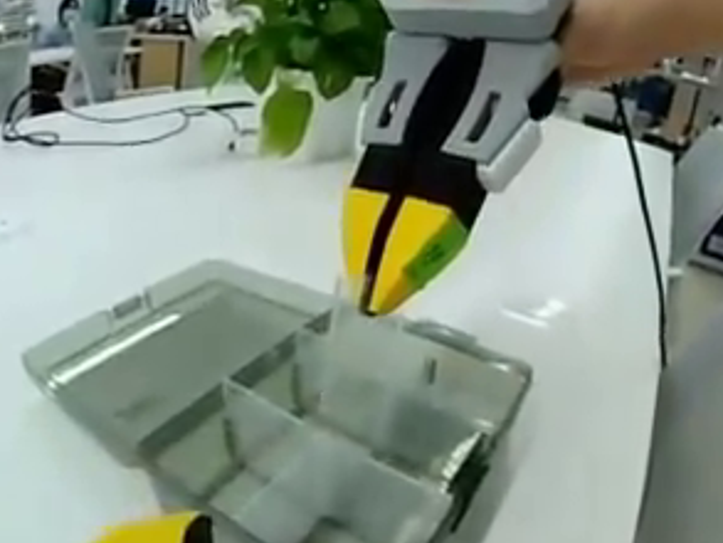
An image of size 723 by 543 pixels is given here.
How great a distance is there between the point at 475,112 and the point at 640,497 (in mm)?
218

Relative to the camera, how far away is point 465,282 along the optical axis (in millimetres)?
450

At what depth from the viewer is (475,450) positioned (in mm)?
203

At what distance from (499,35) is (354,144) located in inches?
24.04

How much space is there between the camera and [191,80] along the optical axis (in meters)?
4.33

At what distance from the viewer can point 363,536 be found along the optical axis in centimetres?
21.0

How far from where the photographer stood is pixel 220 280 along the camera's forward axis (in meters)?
0.36

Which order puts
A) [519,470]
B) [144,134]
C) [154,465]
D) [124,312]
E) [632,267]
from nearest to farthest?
1. [154,465]
2. [519,470]
3. [124,312]
4. [632,267]
5. [144,134]

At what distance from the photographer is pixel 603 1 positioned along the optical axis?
0.21 metres

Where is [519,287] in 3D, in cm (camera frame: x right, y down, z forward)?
(14.2, 1.4, 45.4)

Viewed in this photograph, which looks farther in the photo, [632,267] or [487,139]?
[632,267]

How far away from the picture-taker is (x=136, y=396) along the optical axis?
0.789ft

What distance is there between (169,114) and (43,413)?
0.85 m

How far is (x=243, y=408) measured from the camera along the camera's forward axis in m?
0.23

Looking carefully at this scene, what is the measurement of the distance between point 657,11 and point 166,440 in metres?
0.31

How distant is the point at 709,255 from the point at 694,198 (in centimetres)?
191.4

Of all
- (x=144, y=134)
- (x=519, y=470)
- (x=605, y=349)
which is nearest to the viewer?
(x=519, y=470)

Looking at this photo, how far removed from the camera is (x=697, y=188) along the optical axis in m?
1.06

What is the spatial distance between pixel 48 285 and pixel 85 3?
12.792 ft

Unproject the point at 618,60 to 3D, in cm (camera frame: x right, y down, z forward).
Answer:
(12.4, -11.0, 22.5)

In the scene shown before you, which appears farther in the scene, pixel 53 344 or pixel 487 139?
pixel 53 344

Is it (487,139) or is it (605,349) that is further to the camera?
(605,349)

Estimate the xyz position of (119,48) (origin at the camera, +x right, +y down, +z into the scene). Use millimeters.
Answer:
(-1481, -1282, 2632)
